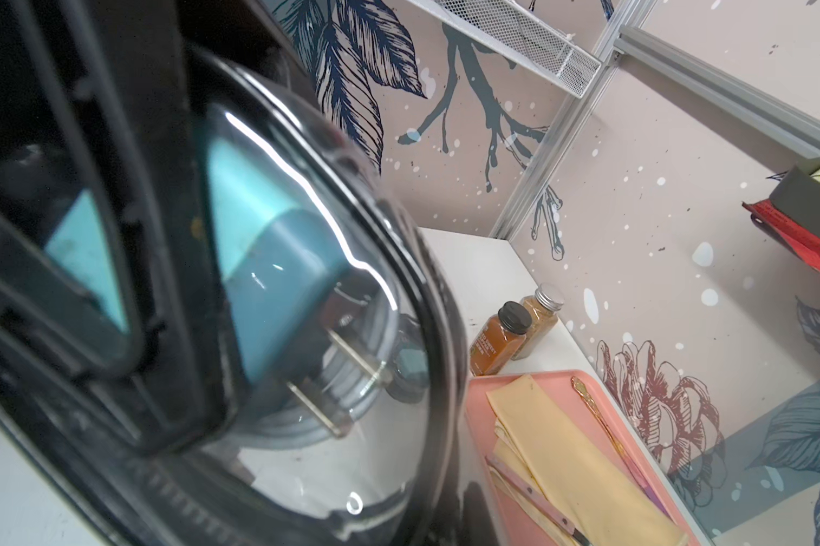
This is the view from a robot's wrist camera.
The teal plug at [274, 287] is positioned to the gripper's left.
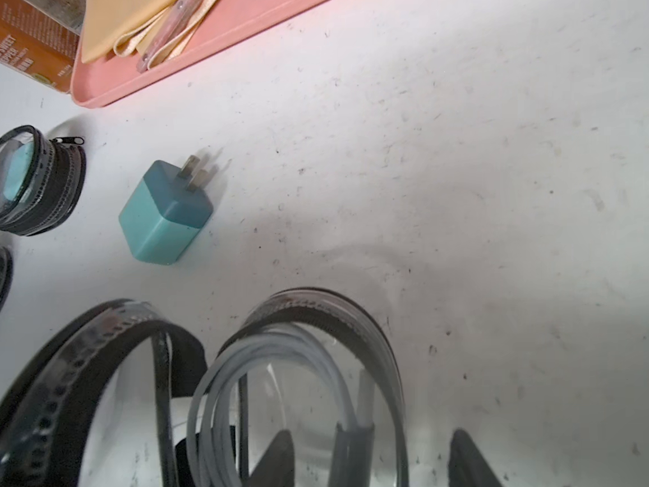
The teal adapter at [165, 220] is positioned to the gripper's left.
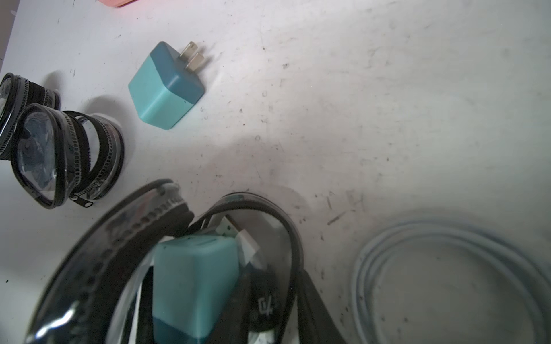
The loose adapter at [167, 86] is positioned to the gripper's left.
